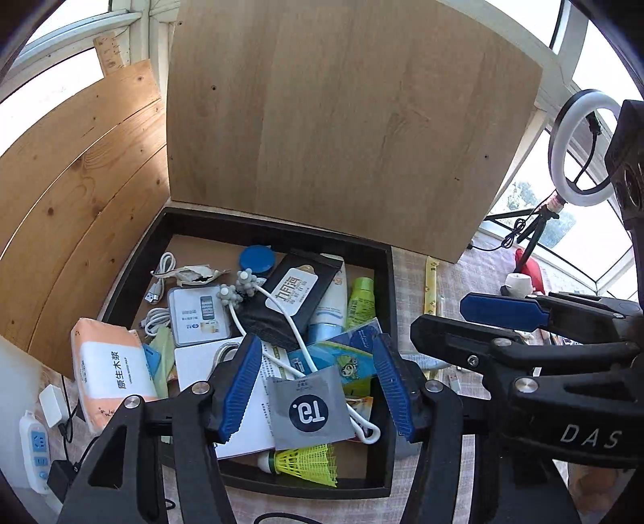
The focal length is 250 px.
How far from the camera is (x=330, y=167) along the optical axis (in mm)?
334

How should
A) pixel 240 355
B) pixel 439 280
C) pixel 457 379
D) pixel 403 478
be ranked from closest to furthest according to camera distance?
pixel 240 355 → pixel 403 478 → pixel 457 379 → pixel 439 280

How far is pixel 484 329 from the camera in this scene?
0.080 m

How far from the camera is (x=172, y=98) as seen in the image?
0.859 feet

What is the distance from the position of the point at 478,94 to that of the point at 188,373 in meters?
0.493

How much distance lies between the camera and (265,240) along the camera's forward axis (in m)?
0.347

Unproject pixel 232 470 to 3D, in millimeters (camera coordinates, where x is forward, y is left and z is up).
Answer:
(170, 82, -188)

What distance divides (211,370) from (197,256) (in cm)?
18.5

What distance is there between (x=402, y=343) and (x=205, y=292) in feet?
0.852

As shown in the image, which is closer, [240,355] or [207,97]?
[240,355]

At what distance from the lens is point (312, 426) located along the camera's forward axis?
0.198 metres

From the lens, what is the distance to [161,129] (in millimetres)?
326

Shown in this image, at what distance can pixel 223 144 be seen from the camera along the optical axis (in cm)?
31.8

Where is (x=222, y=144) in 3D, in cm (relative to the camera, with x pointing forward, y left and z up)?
(31.8, 14.5, 19.5)

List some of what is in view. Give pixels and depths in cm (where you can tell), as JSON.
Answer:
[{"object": "tray", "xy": [387, 306], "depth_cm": 29.5}, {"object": "gray sachet", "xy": [310, 407], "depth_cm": 20.8}, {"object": "tissue pack", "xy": [113, 371]}, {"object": "white cable", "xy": [298, 335]}]

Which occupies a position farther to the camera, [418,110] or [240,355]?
[418,110]

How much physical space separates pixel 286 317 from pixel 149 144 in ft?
1.224

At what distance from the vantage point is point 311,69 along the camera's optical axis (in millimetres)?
238
